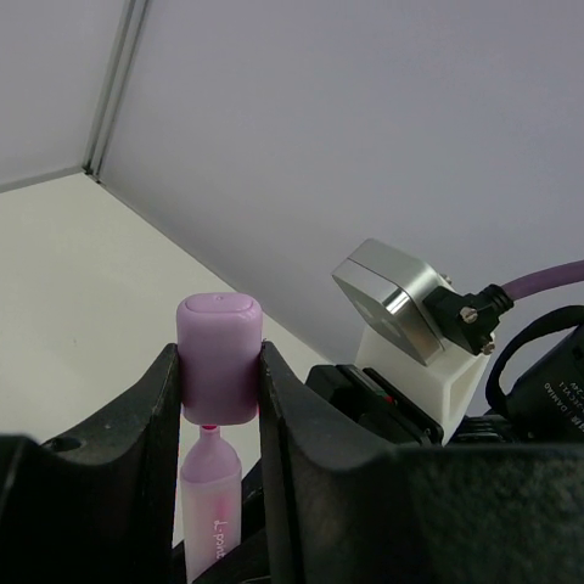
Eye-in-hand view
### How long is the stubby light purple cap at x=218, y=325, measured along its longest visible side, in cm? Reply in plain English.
I'd put the stubby light purple cap at x=218, y=325 at 3.9 centimeters.

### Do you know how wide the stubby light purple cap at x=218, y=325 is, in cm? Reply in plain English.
Something like 2.2 centimeters.

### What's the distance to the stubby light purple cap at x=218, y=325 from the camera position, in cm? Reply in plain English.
Estimated at 12.8 centimeters.

